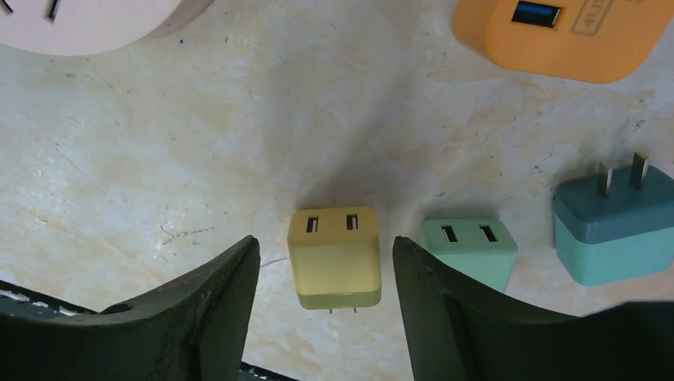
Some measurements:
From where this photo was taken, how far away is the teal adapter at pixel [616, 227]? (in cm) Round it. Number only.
14

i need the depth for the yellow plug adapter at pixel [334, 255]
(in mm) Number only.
149

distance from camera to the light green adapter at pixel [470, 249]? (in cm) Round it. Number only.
15

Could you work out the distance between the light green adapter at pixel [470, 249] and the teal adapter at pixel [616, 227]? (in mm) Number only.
57

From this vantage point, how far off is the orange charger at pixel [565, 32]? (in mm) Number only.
93

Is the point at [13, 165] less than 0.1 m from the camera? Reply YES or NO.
NO

